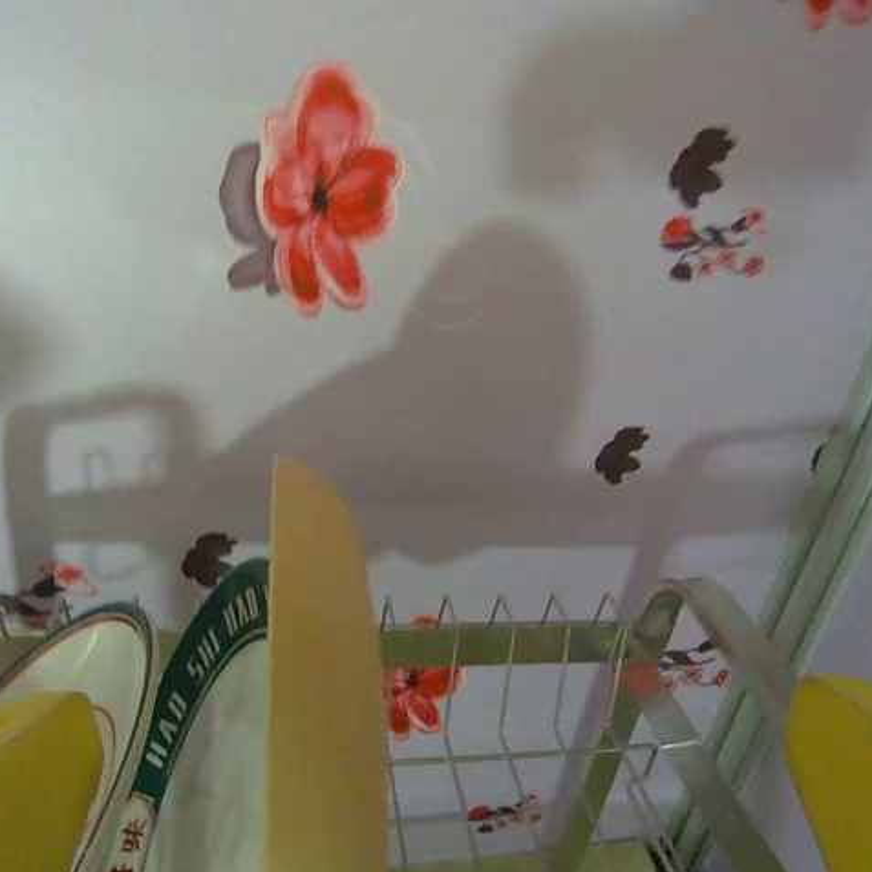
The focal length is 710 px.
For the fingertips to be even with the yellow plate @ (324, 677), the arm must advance 5.1 centimetres.
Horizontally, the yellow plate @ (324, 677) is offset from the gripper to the left.
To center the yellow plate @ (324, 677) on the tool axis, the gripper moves 2.5 centimetres left and 4.1 centimetres down.
